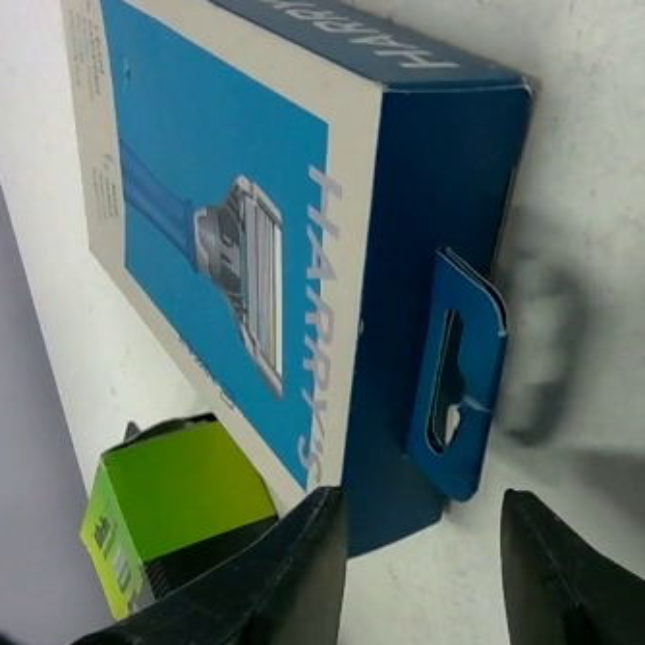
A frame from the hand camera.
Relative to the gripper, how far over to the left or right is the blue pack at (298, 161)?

Left 22 millimeters

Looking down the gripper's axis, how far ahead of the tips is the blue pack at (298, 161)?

Roughly 50 millimeters

